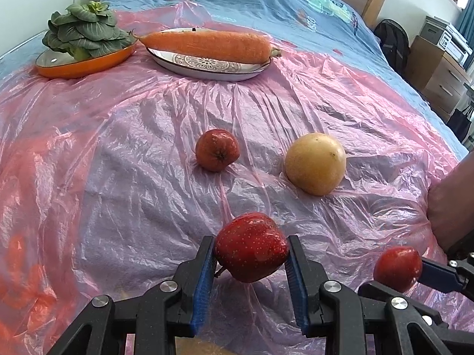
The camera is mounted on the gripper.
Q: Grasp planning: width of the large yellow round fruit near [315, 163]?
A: 5.0 cm
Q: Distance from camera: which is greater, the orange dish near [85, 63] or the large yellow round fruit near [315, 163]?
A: the orange dish
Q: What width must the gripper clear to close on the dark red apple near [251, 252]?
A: 3.3 cm
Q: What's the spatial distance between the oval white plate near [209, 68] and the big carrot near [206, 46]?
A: 4.1 cm
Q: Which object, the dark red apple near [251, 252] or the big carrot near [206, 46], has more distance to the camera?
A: the big carrot
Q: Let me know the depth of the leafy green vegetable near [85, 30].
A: 20.3 cm
